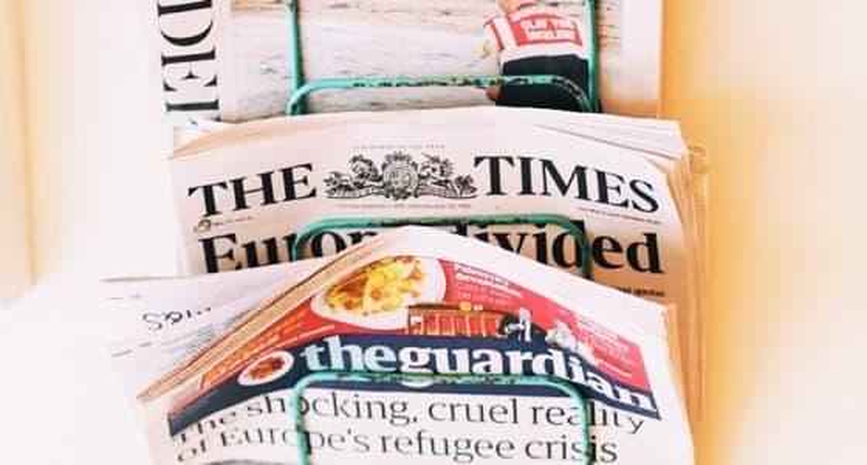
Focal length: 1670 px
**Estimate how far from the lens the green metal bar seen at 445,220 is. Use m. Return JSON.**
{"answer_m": 0.948}

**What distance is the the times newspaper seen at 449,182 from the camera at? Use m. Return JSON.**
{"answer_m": 0.941}

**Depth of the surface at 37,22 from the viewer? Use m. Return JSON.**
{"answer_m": 1.005}

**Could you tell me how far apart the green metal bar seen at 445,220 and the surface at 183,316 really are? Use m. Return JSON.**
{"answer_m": 0.159}

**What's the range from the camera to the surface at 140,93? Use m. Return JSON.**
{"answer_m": 1.003}

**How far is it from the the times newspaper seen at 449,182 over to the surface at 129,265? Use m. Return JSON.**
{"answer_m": 0.226}

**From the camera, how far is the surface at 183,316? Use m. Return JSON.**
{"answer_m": 0.953}

